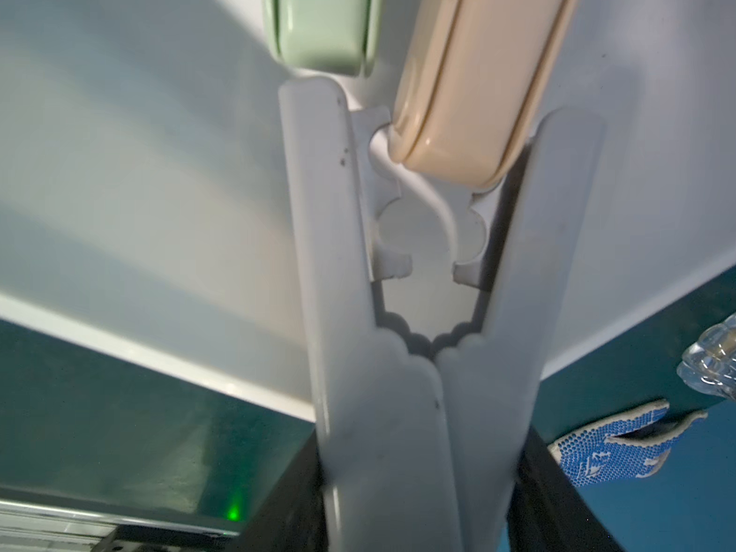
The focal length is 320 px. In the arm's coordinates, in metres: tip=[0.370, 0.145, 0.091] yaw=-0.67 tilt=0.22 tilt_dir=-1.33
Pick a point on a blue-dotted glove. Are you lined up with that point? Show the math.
Blue-dotted glove: pixel (600, 453)
Where the gripper would land: (386, 272)
Offset right in the picture ~ 0.208 m
Offset up in the picture ~ -0.228 m
Picture right, in the arm's axes = (cos(yaw), sin(yaw)) = (cos(-0.67), sin(-0.67)) = (0.784, -0.621)
Picture up, in the arm's axes = (-sin(yaw), cos(yaw)) = (0.621, 0.784)
Move = offset right * picture right + offset up * picture up = 0.208 * (0.784, -0.621) + (-0.228) * (0.621, 0.784) = (0.021, -0.308) m
Target = tip + move = (0.370, 0.145) + (0.021, -0.308) = (0.391, -0.163) m
Distance to move = sqrt(0.021**2 + (-0.308)**2) = 0.309 m
Lined up (within 0.02 m)? 0.309 >= 0.02, so no
